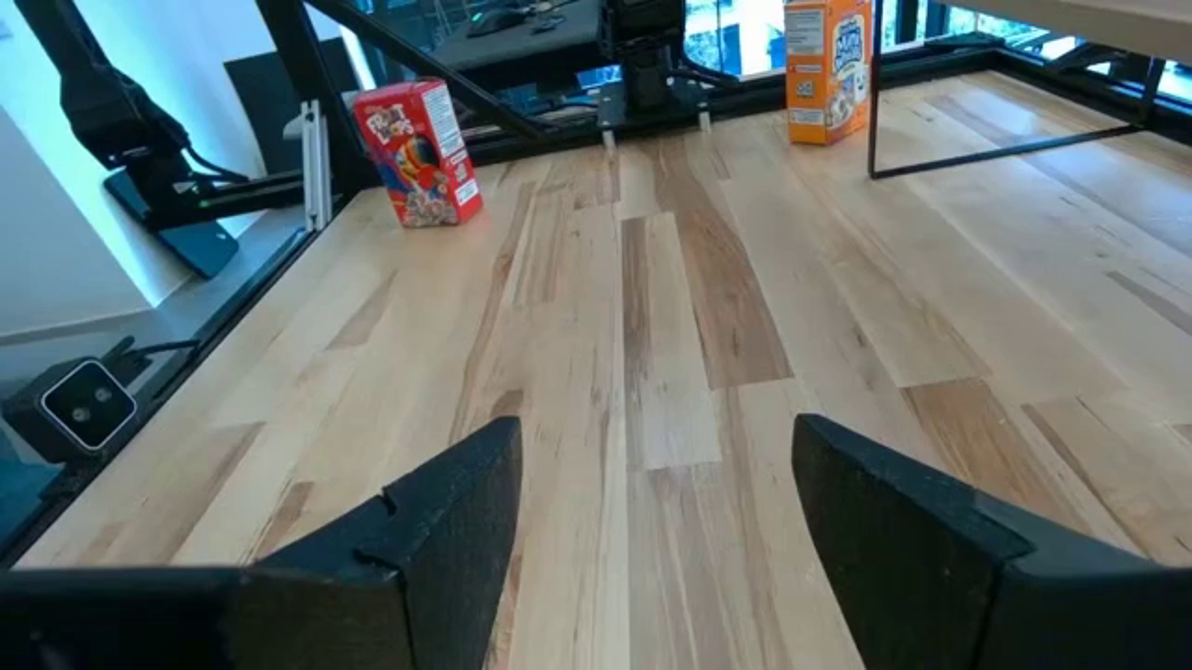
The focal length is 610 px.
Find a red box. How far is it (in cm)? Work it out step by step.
Pixel: (403, 110)
Endpoints: (395, 84), (440, 224)
Size in the image = √((440 − 395)² + (224 − 84)²) = 147 px
Real size ≈ 12.7 cm
Depth = focal length × real size / size in the image = 610 × 12.7 / 147 = 52.7 cm
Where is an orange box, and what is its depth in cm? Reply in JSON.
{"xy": [822, 54], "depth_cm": 51.2}
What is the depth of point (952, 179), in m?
0.46
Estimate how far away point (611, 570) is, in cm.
23.8
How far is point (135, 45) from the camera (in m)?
2.93
